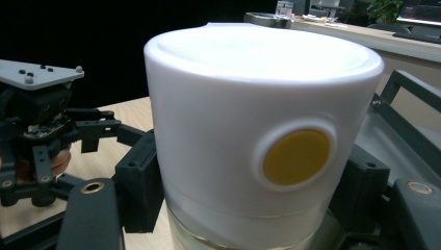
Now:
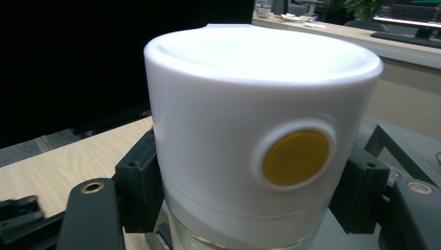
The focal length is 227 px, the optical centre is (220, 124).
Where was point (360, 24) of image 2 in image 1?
[382, 27]
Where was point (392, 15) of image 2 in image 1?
[416, 15]
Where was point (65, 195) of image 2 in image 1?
hidden
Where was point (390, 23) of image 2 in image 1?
[414, 24]
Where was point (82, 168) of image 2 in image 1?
[126, 117]
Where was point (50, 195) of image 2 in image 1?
hidden
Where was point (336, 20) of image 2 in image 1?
[358, 23]
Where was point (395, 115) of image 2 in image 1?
[415, 114]
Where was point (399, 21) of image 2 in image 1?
[424, 22]
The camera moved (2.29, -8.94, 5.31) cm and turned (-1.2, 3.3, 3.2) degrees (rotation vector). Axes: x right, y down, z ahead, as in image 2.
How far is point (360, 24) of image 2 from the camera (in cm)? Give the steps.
Match in image 1: (382, 27)
Lens distortion: small
Without the rotation = (382, 27) rotated by (1.2, -3.3, -3.2) degrees = (359, 17)
Disparity in y = 17 - 24 = -7 px, too small to triangulate
Depth ≈ 185.8 cm
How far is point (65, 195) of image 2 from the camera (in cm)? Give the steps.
Match in image 1: hidden, so can't triangulate
Depth ≈ 34.2 cm
